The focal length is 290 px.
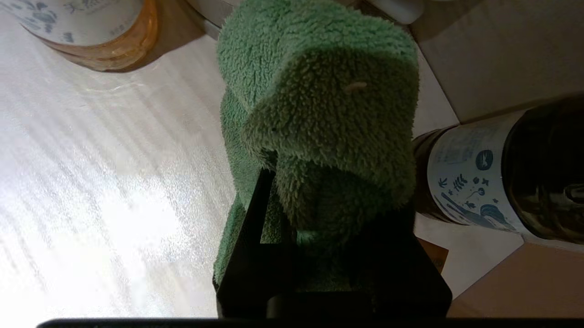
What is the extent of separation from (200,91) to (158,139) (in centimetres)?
4.4

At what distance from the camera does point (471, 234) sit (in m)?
0.237

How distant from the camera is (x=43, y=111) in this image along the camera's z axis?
0.187 metres

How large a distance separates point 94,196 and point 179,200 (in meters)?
0.053

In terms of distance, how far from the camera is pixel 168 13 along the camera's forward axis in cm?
20.0

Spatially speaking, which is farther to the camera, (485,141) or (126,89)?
(126,89)

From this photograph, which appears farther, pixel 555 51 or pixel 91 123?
pixel 91 123

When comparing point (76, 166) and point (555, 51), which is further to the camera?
point (76, 166)

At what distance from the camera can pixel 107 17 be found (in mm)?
141

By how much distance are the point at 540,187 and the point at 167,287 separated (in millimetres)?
209

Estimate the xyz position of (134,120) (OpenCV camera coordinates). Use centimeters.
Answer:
(-10.7, -3.0, 19.7)

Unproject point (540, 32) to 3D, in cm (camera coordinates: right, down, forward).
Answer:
(12.8, -6.9, 15.1)

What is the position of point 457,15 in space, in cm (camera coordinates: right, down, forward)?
(10.5, -9.6, 18.6)

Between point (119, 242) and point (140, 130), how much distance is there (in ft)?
0.244

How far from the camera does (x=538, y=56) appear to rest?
0.516 ft

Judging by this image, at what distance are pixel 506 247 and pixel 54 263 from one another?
0.333 metres

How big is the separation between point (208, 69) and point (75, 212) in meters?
0.128

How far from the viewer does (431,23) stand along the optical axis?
208 millimetres

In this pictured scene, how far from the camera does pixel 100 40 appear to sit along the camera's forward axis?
15.1 centimetres

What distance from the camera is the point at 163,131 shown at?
20.1 centimetres

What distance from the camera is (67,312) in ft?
0.598
